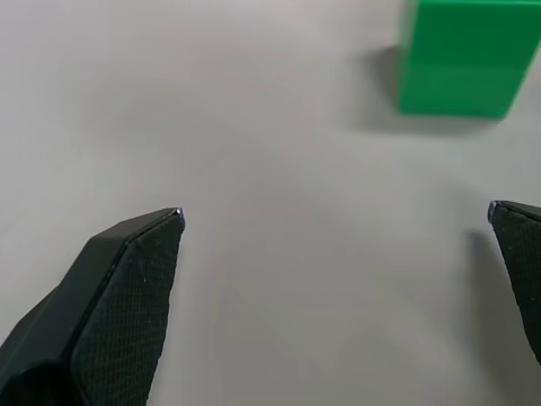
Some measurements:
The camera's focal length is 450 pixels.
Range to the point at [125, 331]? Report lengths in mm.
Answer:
71 mm
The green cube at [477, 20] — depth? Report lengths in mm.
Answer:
100 mm
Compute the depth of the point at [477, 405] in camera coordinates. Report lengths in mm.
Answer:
82 mm
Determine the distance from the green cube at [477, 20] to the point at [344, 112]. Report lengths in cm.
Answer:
4 cm
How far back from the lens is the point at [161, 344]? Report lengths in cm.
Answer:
9 cm
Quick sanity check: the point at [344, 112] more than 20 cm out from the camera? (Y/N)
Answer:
N
